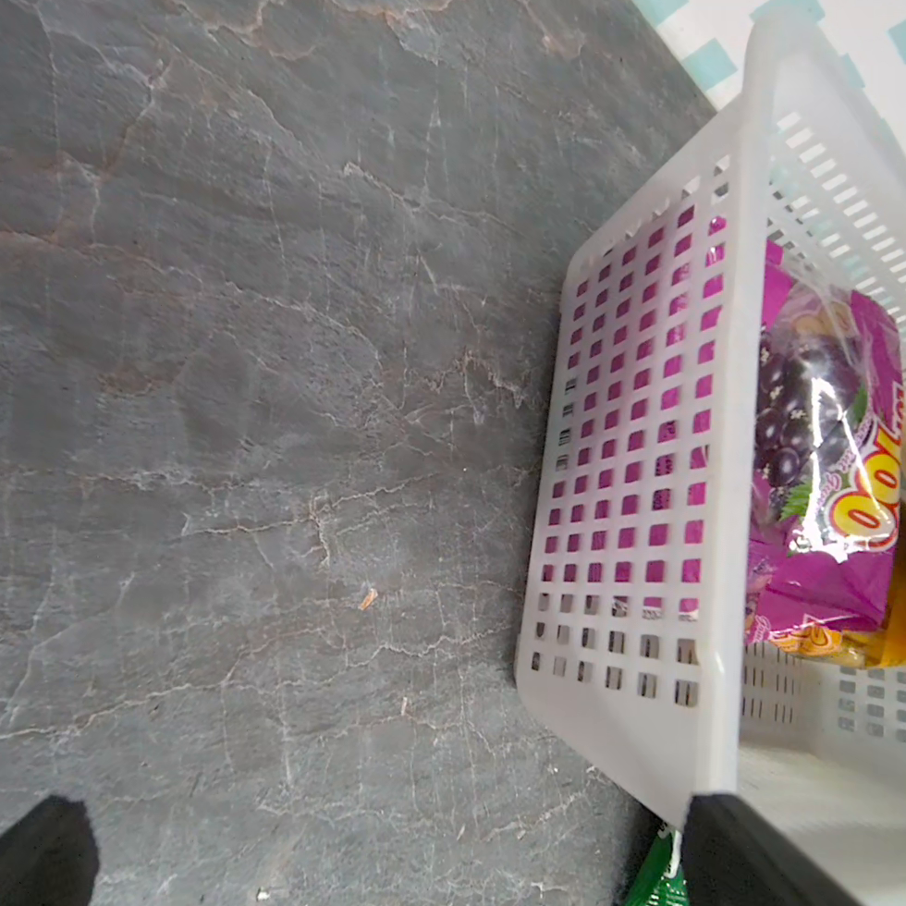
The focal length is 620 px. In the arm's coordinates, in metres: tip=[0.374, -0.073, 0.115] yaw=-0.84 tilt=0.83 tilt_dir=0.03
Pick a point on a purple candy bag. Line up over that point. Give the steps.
Purple candy bag: at (828, 346)
Going straight down, the gripper lands at: (174, 715)
Offset right in the image ≈ 0.224 m
Offset up in the image ≈ 0.121 m
Image right, in the arm's axes = (cos(yaw), sin(yaw)) = (cos(-0.84), sin(-0.84)) = (0.667, -0.745)
Image up, in the arm's axes = (-sin(yaw), cos(yaw)) = (0.745, 0.667)
Move = offset right · image right + offset up · image up = 0.224 · (0.667, -0.745) + 0.121 · (0.745, 0.667) = (0.240, -0.086) m
New position = tip + move = (0.374, -0.073) + (0.240, -0.086) = (0.614, -0.159) m
Length of the move = √(0.240² + (-0.086)²) = 0.255 m
Lined up to begin with (within 0.02 m)? 0.255 ≥ 0.02, so no
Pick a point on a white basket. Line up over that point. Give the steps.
White basket: at (865, 758)
Going straight down, the gripper lands at: (174, 715)
Offset right in the image ≈ 0.403 m
Offset up in the image ≈ -0.066 m
Image right, in the arm's axes = (cos(yaw), sin(yaw)) = (cos(-0.84), sin(-0.84)) = (0.667, -0.745)
Image up, in the arm's axes = (-sin(yaw), cos(yaw)) = (0.745, 0.667)
Move = offset right · image right + offset up · image up = 0.403 · (0.667, -0.745) + (-0.066) · (0.745, 0.667) = (0.220, -0.344) m
New position = tip + move = (0.374, -0.073) + (0.220, -0.344) = (0.594, -0.417) m
Length of the move = √(0.220² + (-0.344)²) = 0.408 m
Lined up to begin with (within 0.02 m)? 0.408 ≥ 0.02, so no
